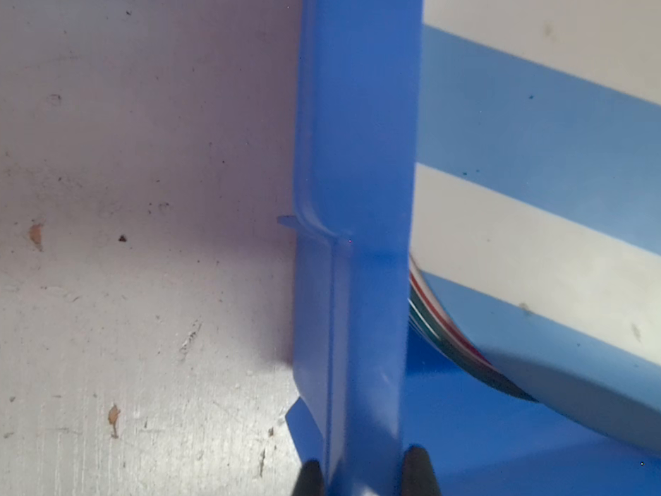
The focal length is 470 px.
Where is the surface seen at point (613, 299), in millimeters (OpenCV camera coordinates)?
(76, 13, 128)

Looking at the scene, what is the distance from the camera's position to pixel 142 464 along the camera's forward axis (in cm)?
17.1

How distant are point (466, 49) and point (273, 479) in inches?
6.24

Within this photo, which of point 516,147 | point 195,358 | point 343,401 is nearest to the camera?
point 343,401

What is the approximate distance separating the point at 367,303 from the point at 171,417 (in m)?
0.118

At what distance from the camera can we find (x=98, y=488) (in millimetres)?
167

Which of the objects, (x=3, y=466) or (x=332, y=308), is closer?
(x=332, y=308)

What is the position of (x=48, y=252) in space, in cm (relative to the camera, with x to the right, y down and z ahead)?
(-9.1, 0.1, 15.3)

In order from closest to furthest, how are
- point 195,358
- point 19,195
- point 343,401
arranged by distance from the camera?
1. point 343,401
2. point 19,195
3. point 195,358

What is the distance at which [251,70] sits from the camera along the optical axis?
0.545 feet

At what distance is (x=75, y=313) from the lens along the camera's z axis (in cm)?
15.8

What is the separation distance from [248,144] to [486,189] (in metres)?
0.085

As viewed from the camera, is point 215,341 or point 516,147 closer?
point 516,147

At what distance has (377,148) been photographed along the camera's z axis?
0.268ft

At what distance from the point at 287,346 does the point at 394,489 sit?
0.322 ft

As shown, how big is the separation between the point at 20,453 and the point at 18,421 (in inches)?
0.40

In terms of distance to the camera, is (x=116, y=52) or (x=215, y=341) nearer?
(x=116, y=52)

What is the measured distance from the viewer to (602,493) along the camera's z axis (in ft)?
0.408

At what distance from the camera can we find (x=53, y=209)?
15.2 cm

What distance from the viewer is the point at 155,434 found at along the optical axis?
17.1 centimetres

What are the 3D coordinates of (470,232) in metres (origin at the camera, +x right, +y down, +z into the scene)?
(0.039, -0.004, 0.132)

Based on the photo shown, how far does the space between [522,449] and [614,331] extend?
0.131 feet

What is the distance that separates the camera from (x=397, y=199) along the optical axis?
0.084 meters
